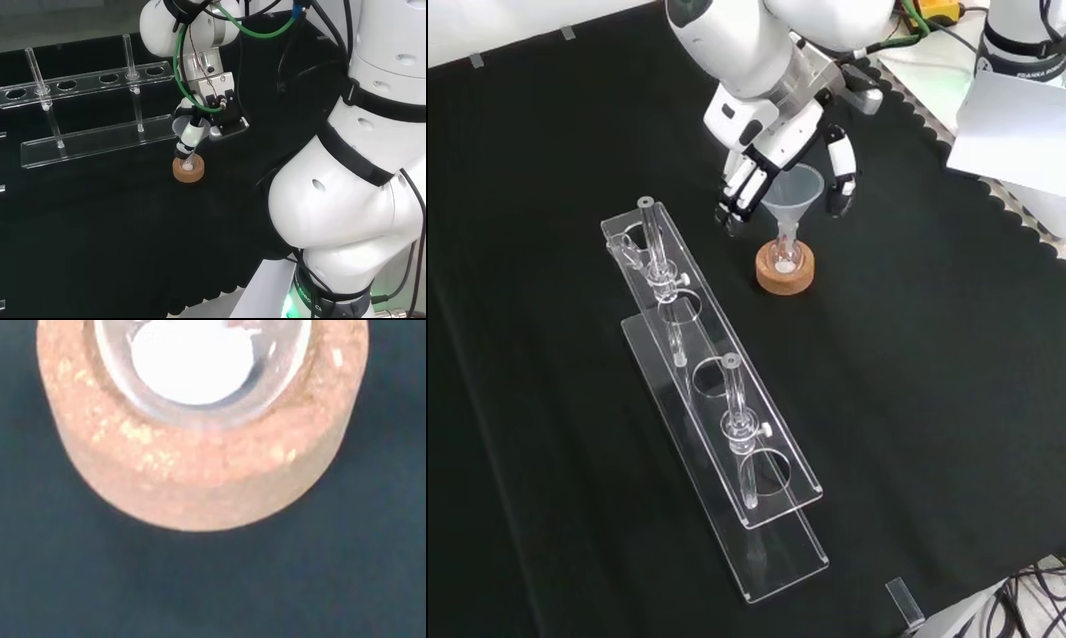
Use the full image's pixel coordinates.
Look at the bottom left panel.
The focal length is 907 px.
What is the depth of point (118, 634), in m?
0.224
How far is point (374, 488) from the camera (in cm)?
23.5
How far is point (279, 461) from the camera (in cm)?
20.9
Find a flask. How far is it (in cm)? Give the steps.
Pixel: (197, 353)
Opposite edges: (96, 337), (309, 337)
Apparent size = 309 − 96 = 213 px
True size ≈ 4.9 cm
Distance from the camera = focal length × true size ÷ apparent size = 907 × 4.9 ÷ 213 = 20.9 cm
